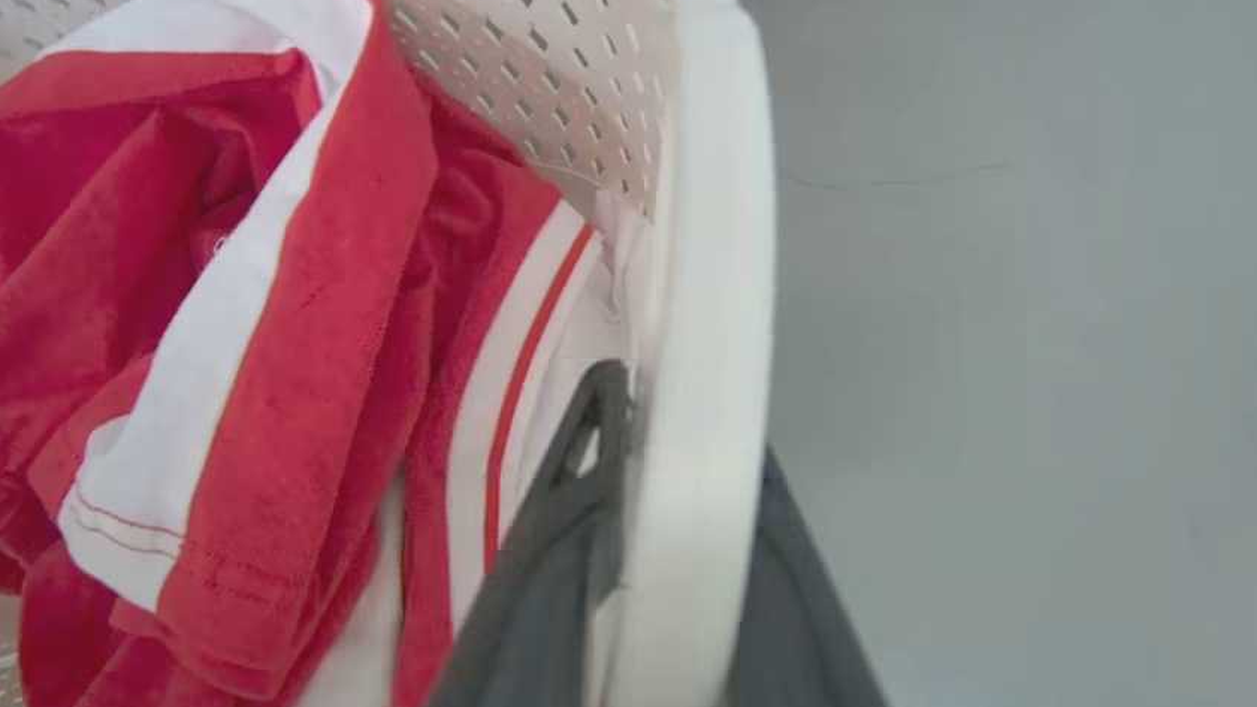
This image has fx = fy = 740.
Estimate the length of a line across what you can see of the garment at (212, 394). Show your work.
True span ≈ 15.9 cm
Endpoints: (22, 597), (474, 117)
Apparent span = √((474 - 22)² + (597 - 117)²) = 659 px
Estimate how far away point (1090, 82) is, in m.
0.217
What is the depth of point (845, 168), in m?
0.222
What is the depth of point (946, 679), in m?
0.190
